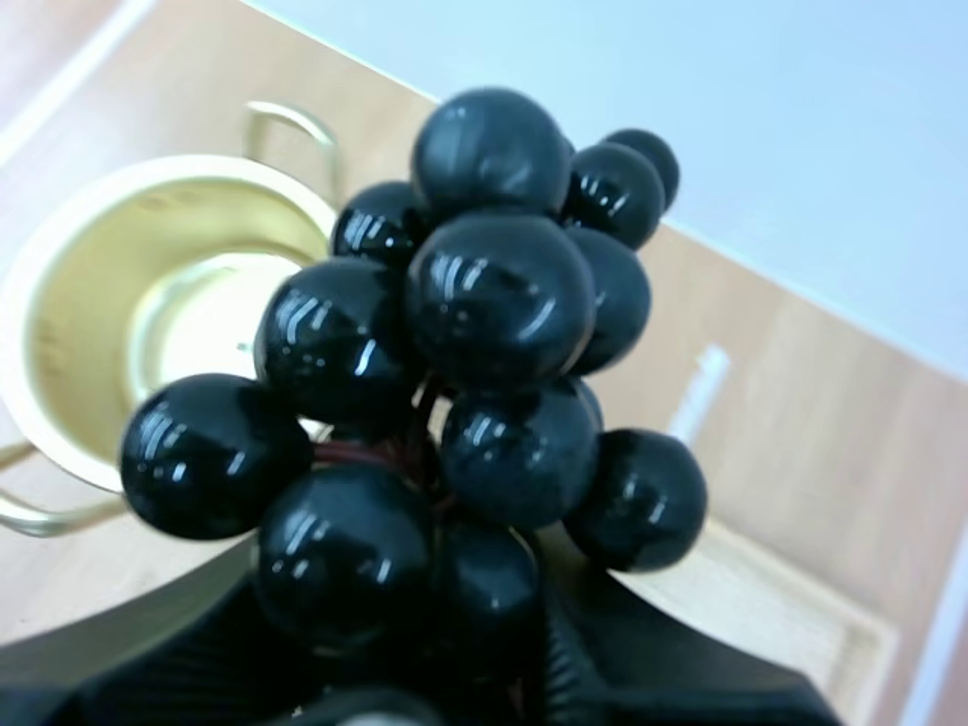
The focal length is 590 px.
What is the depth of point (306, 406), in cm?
8.0
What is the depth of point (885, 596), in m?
0.30
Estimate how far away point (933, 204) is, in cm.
33.6
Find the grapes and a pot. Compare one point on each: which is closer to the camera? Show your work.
Grapes: pixel (471, 365), depth ≈ 7.5 cm
Pot: pixel (106, 318), depth ≈ 29.2 cm
Depths: 7.5 < 29.2
Closer: grapes
